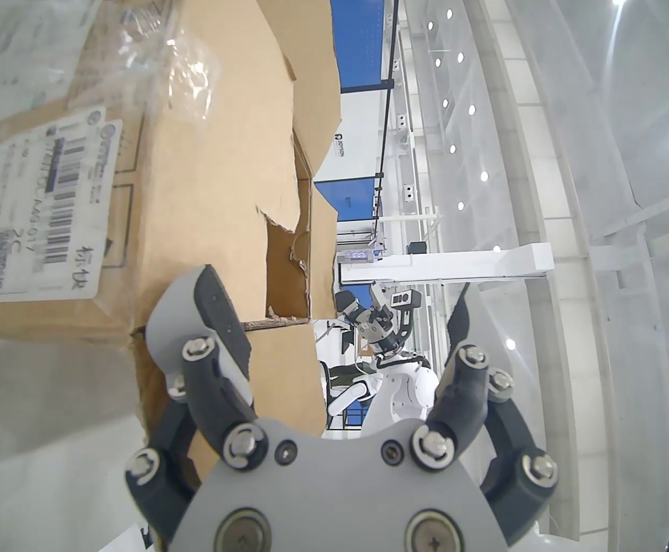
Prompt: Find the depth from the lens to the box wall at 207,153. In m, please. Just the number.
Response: 0.124

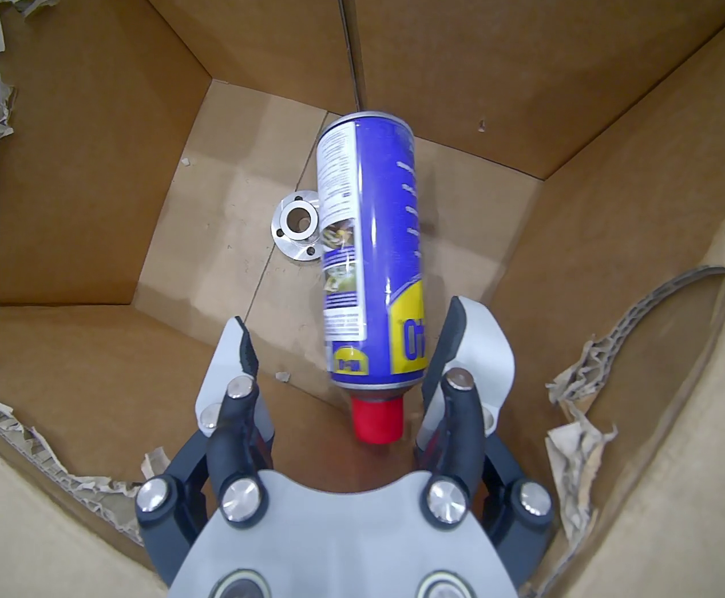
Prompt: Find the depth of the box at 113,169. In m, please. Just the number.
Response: 0.188

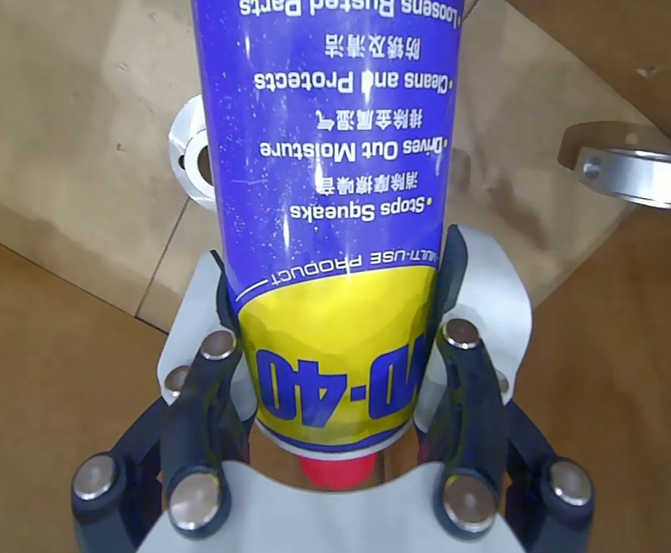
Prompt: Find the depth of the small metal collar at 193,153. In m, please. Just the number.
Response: 0.152

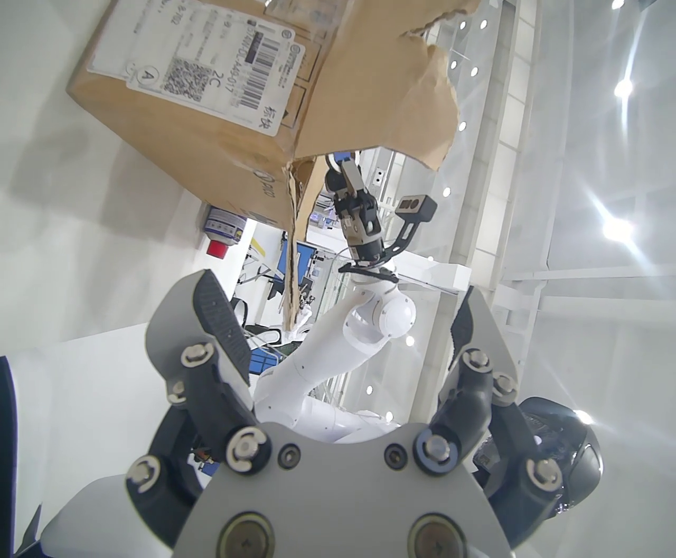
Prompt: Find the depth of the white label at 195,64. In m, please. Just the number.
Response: 0.159

